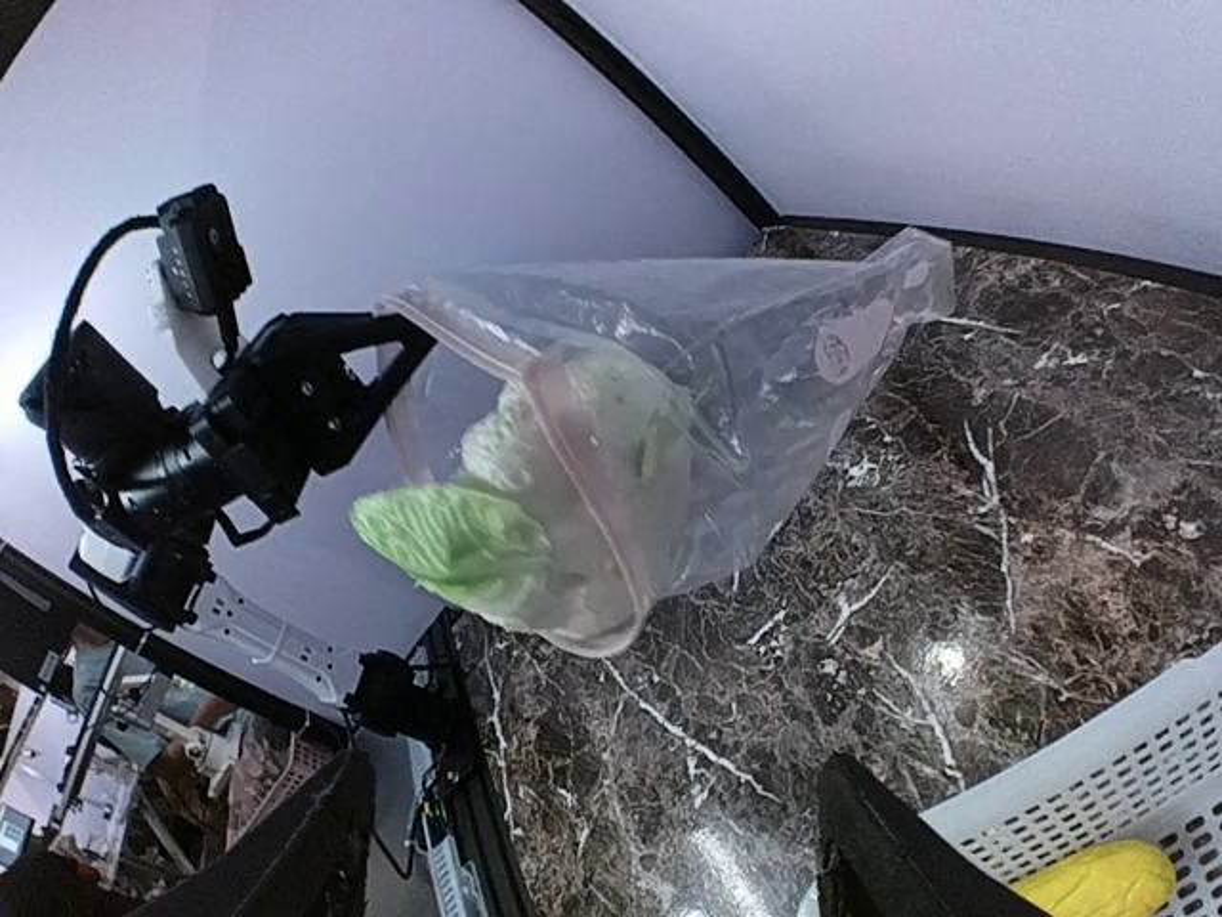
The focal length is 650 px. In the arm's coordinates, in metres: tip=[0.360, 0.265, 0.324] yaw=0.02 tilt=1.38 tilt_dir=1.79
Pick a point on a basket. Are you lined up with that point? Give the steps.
Basket: pixel (1037, 826)
Where the gripper would land if lowered straight down: (1026, 870)
Error right in the image ≈ 0.017 m
Error up in the image ≈ 0.013 m
Image right, in the arm's axes = (cos(yaw), sin(yaw)) = (cos(0.02), sin(0.02)) = (1.000, 0.020)
Image up, in the arm's axes = (-sin(yaw), cos(yaw)) = (-0.020, 1.000)
Move = error right × image right + error up × image up = 0.017 × (1.000, 0.020) + 0.013 × (-0.020, 1.000) = (0.017, 0.013) m
New position = tip + move = (0.360, 0.265) + (0.017, 0.013) = (0.377, 0.278) m
Length of the move = √(0.017² + 0.013²) = 0.021 m
Lined up (within 0.02 m)? 0.021 ≥ 0.02, so no
